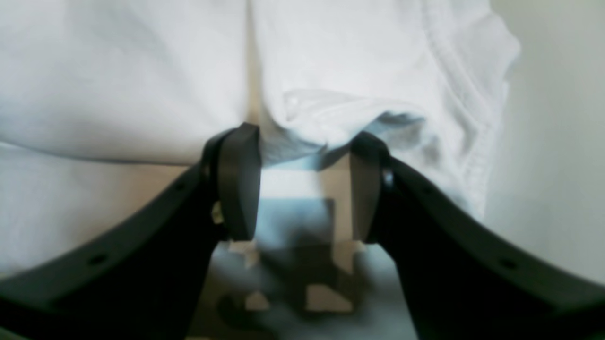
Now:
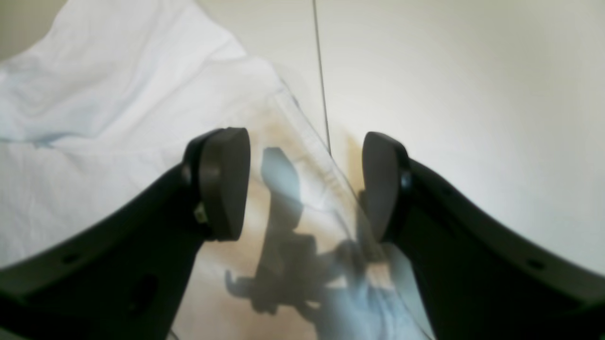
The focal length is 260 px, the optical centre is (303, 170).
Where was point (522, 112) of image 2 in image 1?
out of view
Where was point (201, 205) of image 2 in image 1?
on the gripper
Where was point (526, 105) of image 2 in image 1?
out of view
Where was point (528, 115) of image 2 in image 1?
out of view
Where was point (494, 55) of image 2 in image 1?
out of view
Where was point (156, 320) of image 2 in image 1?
on the gripper
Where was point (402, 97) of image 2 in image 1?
out of view
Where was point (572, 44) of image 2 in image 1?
out of view
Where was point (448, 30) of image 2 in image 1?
out of view
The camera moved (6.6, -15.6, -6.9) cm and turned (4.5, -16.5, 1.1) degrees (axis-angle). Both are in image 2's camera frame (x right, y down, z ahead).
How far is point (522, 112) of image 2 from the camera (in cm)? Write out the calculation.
Match in image 1: out of view, so can't triangulate
Depth ≈ 13.4 cm
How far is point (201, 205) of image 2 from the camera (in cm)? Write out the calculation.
Match in image 1: it moves with the camera, so can't triangulate
Depth ≈ 8.3 cm
